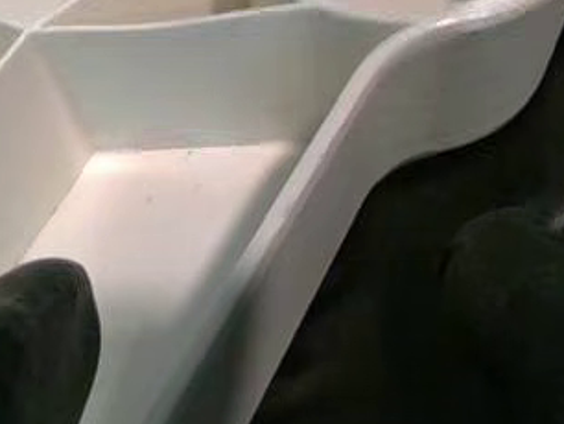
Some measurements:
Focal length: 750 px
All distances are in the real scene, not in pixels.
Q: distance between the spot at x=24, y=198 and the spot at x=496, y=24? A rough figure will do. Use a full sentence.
Measured point to point, the spot at x=24, y=198 and the spot at x=496, y=24 are 92 mm apart.
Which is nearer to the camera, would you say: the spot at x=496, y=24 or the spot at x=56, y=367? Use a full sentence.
Depth-wise, of the spot at x=496, y=24 and the spot at x=56, y=367, the nearer is the spot at x=56, y=367.
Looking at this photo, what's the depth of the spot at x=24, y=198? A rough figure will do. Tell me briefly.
The depth at the spot at x=24, y=198 is 145 mm.
